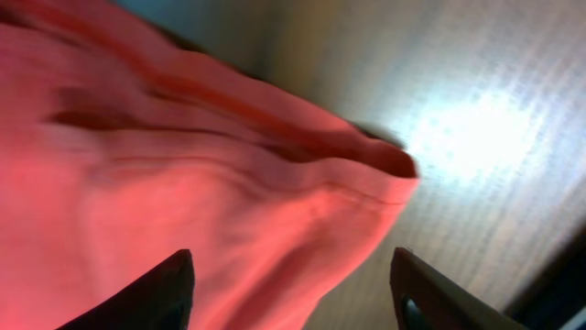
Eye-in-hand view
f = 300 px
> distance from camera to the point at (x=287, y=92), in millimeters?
Approximately 119 mm
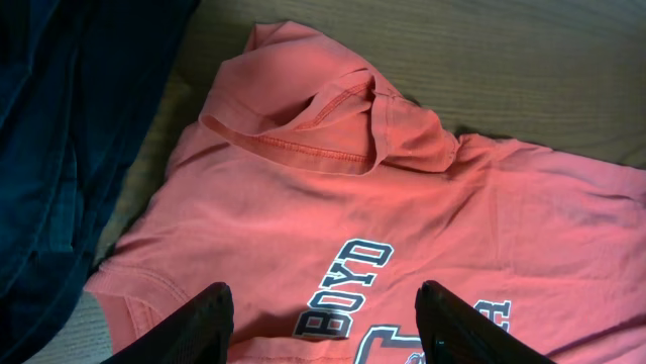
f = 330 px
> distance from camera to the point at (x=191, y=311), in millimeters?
Approximately 73 mm
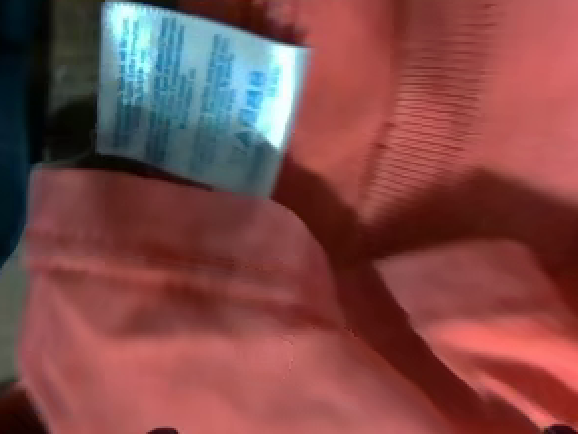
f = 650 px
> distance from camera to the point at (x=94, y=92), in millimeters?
Approximately 129 mm
